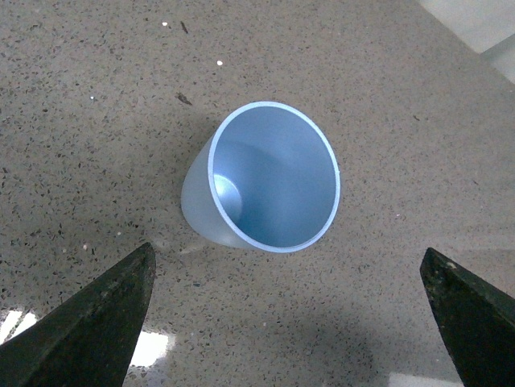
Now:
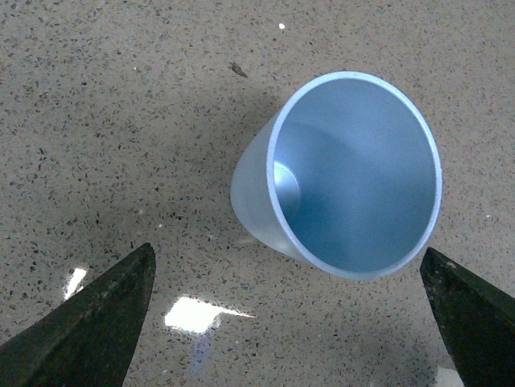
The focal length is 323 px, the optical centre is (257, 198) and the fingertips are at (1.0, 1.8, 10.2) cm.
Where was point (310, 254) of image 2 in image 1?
[250, 239]
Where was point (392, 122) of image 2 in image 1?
[303, 138]
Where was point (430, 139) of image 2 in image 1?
[328, 151]
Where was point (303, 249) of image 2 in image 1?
[244, 236]
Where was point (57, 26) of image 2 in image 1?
[19, 60]
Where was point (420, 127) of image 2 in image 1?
[322, 140]
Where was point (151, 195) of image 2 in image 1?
[110, 207]
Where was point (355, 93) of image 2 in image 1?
[273, 117]
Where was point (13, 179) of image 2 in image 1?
out of view
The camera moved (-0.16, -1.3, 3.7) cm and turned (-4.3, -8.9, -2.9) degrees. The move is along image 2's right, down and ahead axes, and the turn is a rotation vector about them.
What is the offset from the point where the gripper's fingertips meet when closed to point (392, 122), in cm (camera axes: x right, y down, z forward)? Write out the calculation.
Match in image 1: (303, 138)
Lens distortion: small
Without the rotation = (303, 138) rotated by (4.3, 8.9, 2.9) degrees = (361, 114)
Shift in x = 361 - 392 = -31 px
Pixels from centre = 361 - 257 = 104 px
Depth = (focal length · move right - pixels from centre · move ahead) / shift = (323 · (-0.16) - 104 · 3.7) / (-31) = (-51.68 - 384.8) / (-31) = -436.48 / (-31) = 14.1 cm
Right of the camera = (x - centre x) · depth / focal length = (392 - 257) · 14.1 / 323 = 5.9 cm
Down from the camera = (y - centre y) · depth / focal length = (122 - 198) · 14.1 / 323 = -3.3 cm
From the fingertips = (right, down, depth) - fingertips = (5.9, -3.3, 14.1) - (1.0, 1.8, 10.2) = (4.9, -5.1, 3.9) cm
If I closed now, would that point be between the fingertips? no
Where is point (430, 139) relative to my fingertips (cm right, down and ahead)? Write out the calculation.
Match in image 1: (328, 151)
Lens distortion: small
Without the rotation = (328, 151) rotated by (4.3, 8.9, 2.9) degrees = (387, 128)
Shift in x = 387 - 430 = -43 px
Pixels from centre = 387 - 257 = 130 px
Depth = (focal length · move right - pixels from centre · move ahead) / shift = (323 · (-0.16) - 130 · 3.7) / (-43) = (-51.68 - 481) / (-43) = -532.68 / (-43) = 12.4 cm
Right of the camera = (x - centre x) · depth / focal length = (430 - 257) · 12.4 / 323 = 6.6 cm
Down from the camera = (y - centre y) · depth / focal length = (139 - 198) · 12.4 / 323 = -2.3 cm
From the fingertips = (right, down, depth) - fingertips = (6.6, -2.3, 12.4) - (1.0, 1.8, 10.2) = (5.6, -4.1, 2.2) cm
If I closed now, would that point be between the fingertips? no
